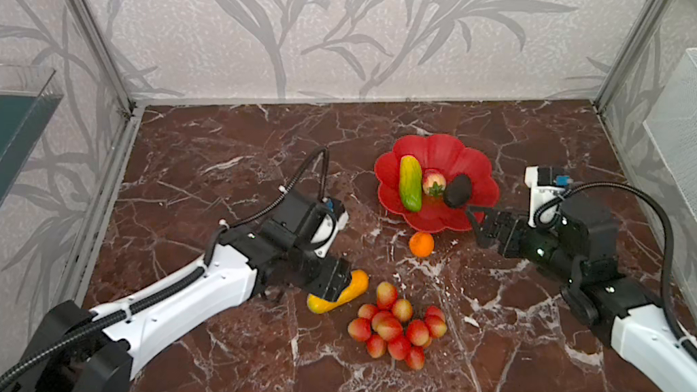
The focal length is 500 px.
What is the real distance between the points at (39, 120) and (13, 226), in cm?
25.3
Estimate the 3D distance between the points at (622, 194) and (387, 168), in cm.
50.8
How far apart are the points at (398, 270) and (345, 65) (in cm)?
50.4
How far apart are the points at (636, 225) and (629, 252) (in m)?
0.078
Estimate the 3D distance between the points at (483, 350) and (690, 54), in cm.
59.6
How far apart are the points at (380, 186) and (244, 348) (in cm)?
39.6
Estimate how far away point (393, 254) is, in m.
0.983
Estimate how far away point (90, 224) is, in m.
1.075
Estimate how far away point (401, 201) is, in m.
1.021
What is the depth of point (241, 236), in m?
0.625
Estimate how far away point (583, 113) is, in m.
1.231
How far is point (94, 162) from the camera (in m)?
1.148
